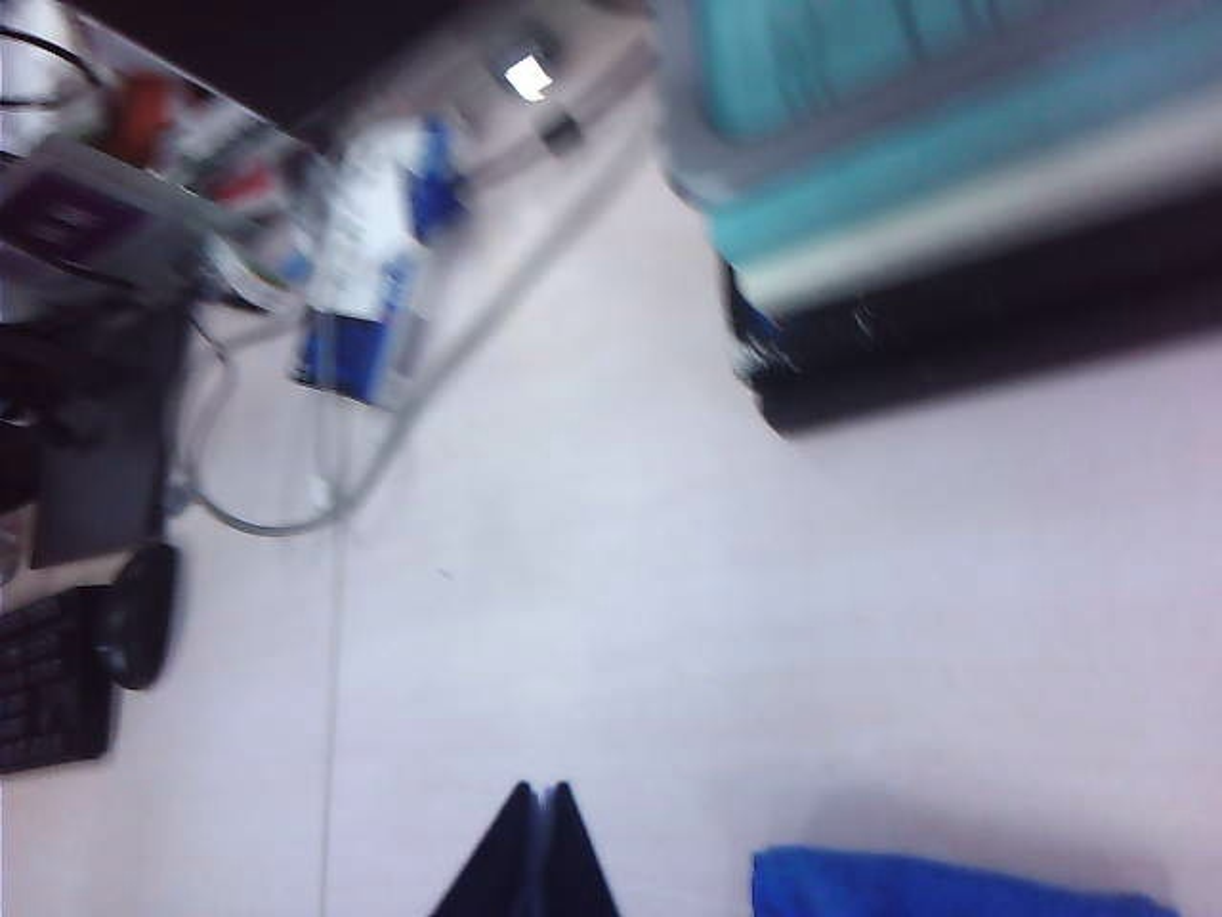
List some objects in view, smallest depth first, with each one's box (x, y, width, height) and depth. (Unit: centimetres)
- teal plastic tray: [710, 0, 512, 267], 24.7 cm
- teal plastic tray: [655, 0, 561, 208], 32.3 cm
- grey cable: [317, 527, 29, 390], 56.8 cm
- black computer mouse: [95, 544, 83, 146], 65.6 cm
- black keyboard: [0, 586, 113, 188], 70.6 cm
- grey cable: [174, 317, 130, 159], 72.5 cm

